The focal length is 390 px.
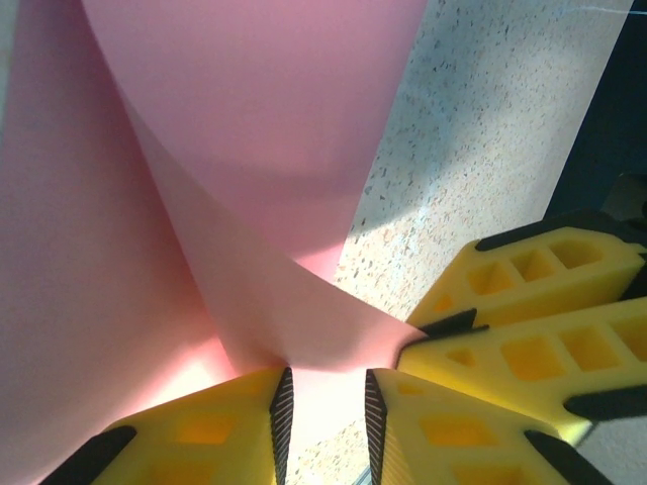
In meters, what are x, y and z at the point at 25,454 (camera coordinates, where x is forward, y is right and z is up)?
(0.072, -0.055, -0.039)

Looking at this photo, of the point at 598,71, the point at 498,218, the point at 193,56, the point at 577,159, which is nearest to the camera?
the point at 193,56

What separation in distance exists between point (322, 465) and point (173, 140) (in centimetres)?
19.6

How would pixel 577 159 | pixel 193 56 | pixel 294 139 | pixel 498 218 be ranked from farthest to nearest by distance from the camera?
pixel 577 159 > pixel 498 218 > pixel 294 139 > pixel 193 56

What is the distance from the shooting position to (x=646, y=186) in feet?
0.387

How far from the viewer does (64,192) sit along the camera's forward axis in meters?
0.060

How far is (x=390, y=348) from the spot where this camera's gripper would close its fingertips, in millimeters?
19

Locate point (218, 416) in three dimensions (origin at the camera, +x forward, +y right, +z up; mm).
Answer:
(70, -19, -31)

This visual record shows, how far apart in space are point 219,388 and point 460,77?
0.145 m

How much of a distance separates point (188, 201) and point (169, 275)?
0.017 meters

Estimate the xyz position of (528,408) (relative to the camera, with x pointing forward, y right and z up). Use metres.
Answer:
(0.077, 0.040, -0.033)

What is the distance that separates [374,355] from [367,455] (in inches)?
8.42

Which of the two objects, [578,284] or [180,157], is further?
[578,284]

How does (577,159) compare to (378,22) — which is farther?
(577,159)

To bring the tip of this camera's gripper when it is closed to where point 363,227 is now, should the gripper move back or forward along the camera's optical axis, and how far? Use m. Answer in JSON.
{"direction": "forward", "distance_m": 0.049}

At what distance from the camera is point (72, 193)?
61 millimetres

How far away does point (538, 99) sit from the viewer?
0.268m

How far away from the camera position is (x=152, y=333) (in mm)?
85

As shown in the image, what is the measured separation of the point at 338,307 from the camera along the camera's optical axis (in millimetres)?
93

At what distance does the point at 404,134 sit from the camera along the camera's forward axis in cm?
13.9

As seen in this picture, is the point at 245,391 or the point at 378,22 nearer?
the point at 245,391

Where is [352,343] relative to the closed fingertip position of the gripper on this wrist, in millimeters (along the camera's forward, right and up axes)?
(6, 6, 9)

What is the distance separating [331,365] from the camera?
105mm

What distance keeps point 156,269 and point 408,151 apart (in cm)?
10.2

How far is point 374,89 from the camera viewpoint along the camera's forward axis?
11.4 centimetres

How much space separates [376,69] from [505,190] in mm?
227

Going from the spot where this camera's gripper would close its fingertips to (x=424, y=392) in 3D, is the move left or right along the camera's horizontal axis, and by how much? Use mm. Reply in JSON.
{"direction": "right", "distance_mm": 18}
